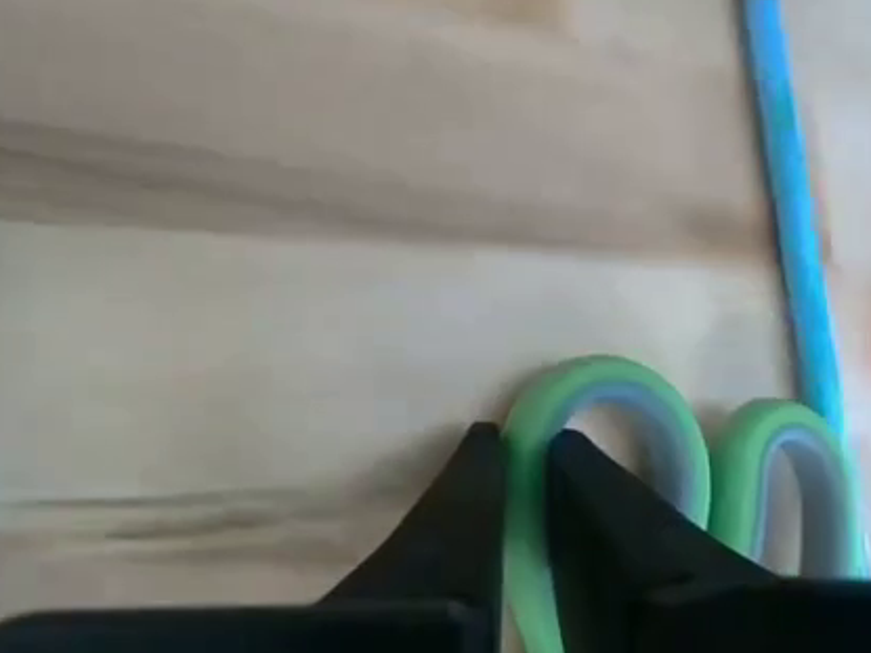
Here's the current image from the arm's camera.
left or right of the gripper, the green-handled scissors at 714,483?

Confirmed: right.

